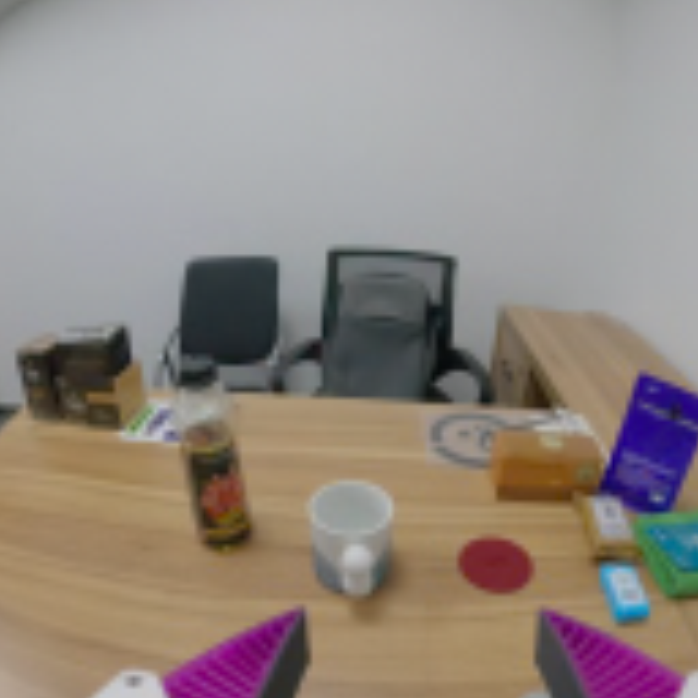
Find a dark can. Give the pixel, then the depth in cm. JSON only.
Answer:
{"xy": [220, 488], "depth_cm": 50.5}

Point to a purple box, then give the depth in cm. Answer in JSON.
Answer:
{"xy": [662, 438], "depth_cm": 55.6}

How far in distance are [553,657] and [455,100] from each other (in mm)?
1884

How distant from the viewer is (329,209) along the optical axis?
5.986 ft

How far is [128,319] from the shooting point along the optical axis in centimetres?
203.3

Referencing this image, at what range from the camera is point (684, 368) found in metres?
1.125

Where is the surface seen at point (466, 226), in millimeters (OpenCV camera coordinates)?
(440, -496, 1801)

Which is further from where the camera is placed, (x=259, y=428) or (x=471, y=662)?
(x=259, y=428)

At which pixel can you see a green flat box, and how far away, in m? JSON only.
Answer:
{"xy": [689, 558], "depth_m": 0.440}

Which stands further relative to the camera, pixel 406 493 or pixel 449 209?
pixel 449 209

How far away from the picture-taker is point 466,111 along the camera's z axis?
1.642 meters

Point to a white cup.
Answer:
(351, 531)

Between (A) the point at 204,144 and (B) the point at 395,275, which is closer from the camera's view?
(B) the point at 395,275

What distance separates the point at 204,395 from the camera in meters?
0.475

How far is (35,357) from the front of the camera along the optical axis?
75.5 centimetres

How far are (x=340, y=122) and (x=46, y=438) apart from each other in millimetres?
1483

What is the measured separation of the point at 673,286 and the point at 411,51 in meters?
1.277

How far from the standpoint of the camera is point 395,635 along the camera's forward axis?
0.417 metres

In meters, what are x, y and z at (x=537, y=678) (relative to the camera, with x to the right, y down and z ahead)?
(0.174, 0.315, 0.352)

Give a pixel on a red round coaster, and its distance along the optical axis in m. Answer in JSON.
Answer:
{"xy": [493, 558], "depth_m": 0.512}

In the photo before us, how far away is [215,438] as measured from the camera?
1.599 feet

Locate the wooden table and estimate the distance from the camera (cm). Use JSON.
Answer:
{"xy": [89, 597], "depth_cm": 44.1}

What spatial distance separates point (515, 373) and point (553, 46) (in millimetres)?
1375
